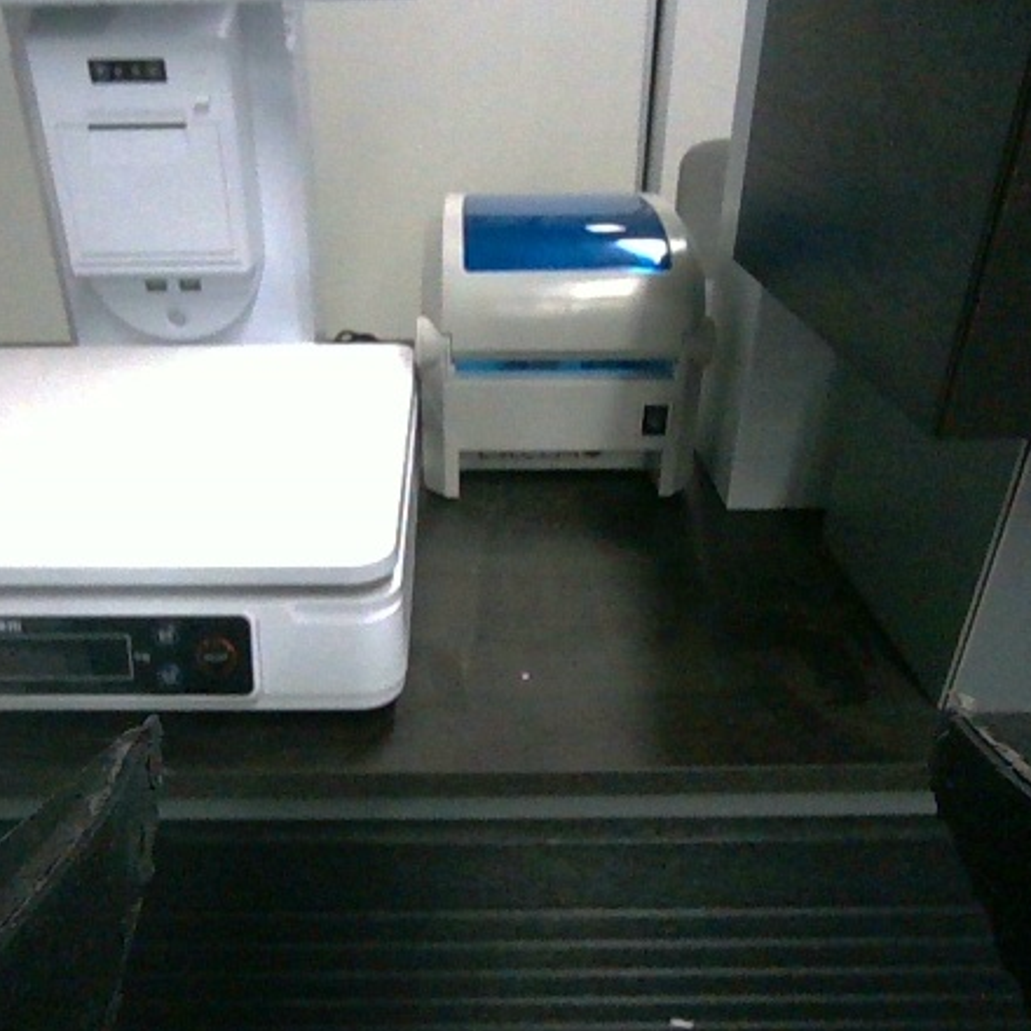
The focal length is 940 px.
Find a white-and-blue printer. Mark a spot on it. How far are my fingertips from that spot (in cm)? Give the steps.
Where the fingertips would meet: at (531, 750), depth ≈ 10.1 cm
White-and-blue printer: at (561, 336), depth ≈ 56.9 cm
Ahead = object depth - fingertip depth = 56.9 - 10.1 = 46.8 cm
Right of the fingertips ≈ 5.9 cm
Down from the fingertips ≈ -14.4 cm
Straight-line distance = √(ahead² + right² + down²) = √(46.8² + 5.9² + (-14.4)²) = 49.3 cm
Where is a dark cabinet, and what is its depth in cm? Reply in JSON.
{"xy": [924, 193], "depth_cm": 31.1}
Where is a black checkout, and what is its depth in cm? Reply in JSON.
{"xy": [619, 617], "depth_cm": 50.8}
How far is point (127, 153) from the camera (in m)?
0.598
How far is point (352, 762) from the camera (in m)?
0.409
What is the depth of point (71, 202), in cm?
61.2
